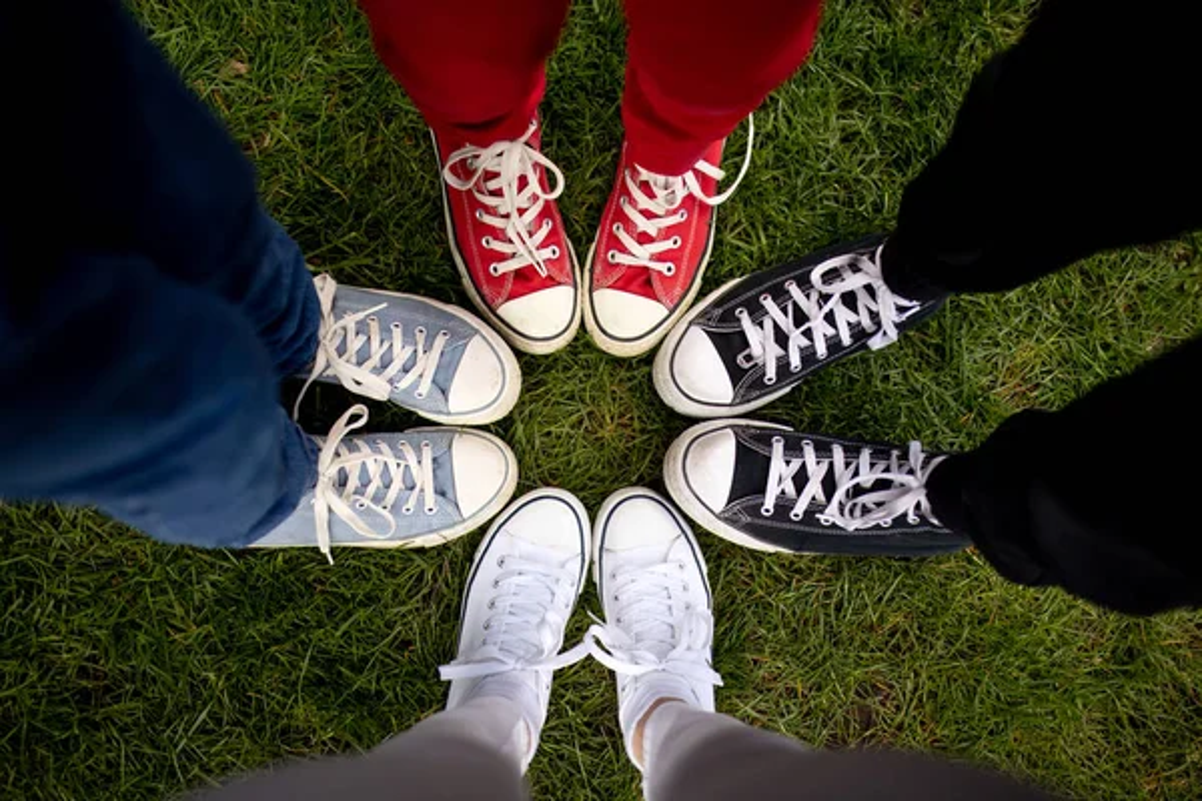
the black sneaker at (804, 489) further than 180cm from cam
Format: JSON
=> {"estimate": false}
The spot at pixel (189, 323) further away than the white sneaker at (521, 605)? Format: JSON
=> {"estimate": false}
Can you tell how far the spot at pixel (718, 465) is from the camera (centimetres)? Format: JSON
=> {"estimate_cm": 74.2}
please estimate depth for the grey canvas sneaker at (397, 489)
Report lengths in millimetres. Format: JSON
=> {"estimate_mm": 719}
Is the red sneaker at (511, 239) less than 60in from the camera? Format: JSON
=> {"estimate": true}
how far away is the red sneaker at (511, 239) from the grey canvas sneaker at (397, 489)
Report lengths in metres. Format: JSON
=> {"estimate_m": 0.211}
